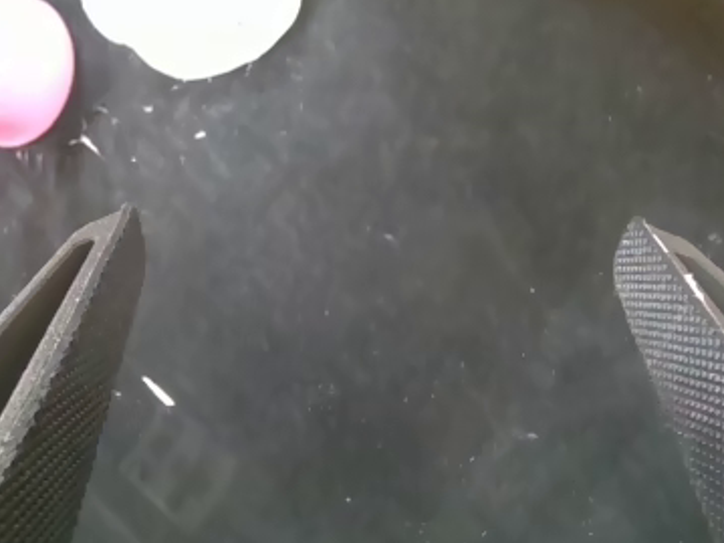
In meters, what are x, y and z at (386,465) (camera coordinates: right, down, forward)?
(0.010, 0.080, 0.273)

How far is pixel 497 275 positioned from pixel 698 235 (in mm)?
72

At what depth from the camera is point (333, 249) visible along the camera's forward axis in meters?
0.284

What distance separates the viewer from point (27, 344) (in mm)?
91

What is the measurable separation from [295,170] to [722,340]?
217 millimetres

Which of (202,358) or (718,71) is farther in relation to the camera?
(202,358)

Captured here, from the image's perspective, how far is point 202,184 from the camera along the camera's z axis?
1.005 ft

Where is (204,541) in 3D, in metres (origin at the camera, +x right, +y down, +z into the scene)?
(-0.073, 0.125, 0.299)

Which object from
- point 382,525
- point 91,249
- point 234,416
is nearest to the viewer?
point 91,249

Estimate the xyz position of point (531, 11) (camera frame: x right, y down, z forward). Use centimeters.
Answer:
(6.6, -10.2, 26.0)

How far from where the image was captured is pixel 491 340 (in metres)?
0.261

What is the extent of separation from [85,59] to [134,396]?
0.175m

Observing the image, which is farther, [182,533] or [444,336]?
[182,533]

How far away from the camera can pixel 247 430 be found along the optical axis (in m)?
0.295

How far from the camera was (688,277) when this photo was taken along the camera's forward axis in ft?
0.360

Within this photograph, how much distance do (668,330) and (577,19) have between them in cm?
17.9

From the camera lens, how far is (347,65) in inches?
11.20

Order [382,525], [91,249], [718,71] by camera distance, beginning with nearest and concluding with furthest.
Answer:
[91,249]
[718,71]
[382,525]

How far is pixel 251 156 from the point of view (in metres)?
0.298

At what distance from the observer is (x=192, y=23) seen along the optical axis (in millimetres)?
311

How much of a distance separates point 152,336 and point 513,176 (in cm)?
18.2

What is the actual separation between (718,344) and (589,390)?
0.516ft

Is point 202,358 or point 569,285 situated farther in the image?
point 202,358
